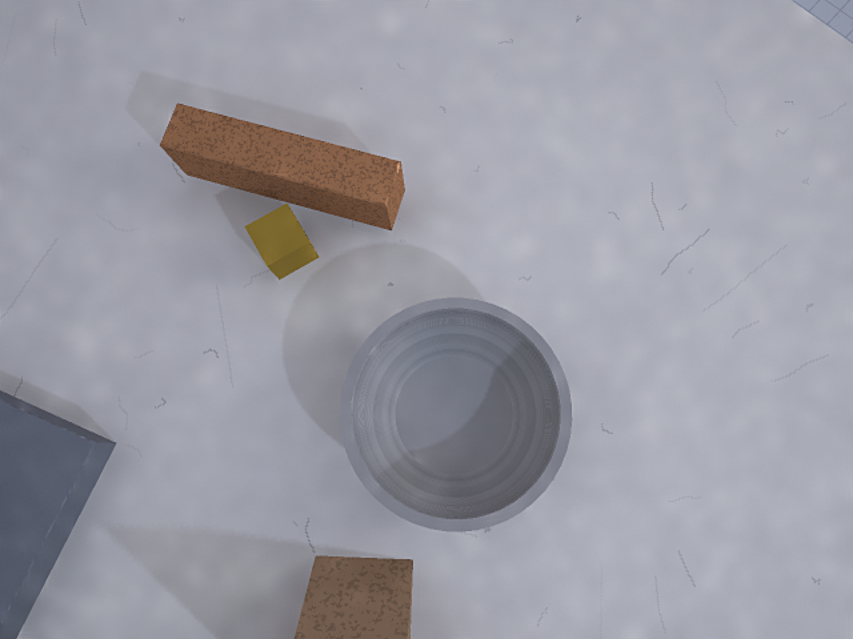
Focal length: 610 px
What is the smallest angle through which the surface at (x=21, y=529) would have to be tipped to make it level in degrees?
around 0°

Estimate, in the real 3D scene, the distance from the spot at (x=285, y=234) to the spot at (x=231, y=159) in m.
around 0.040m

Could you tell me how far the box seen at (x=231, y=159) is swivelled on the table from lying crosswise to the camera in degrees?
around 16°

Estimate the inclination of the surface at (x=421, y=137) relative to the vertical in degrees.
around 90°

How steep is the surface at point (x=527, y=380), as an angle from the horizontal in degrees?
around 45°

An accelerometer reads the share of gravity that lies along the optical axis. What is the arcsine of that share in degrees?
around 78°

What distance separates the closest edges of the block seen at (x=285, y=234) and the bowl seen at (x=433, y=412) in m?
around 0.051m

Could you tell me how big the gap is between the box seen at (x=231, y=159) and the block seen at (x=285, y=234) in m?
around 0.007m

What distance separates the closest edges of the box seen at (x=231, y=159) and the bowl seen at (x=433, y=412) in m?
around 0.044m

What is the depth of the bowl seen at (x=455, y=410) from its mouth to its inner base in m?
around 0.025m

